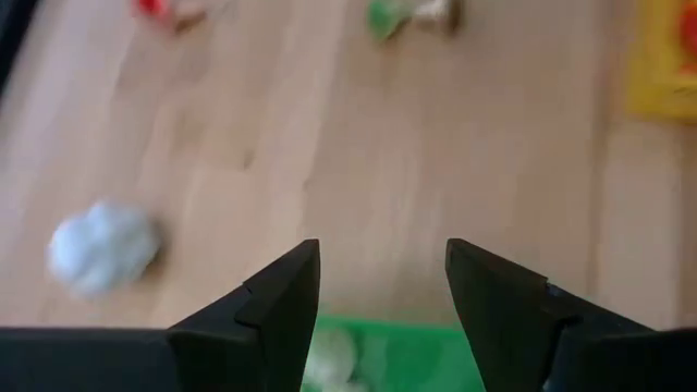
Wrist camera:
Q: Which is nearer the fingertip pads, the green basket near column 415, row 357 or the white bulb near column 105, row 241? Use a full sentence.
A: For the green basket versus the white bulb near column 105, row 241, the item nearer the tool tip is the green basket.
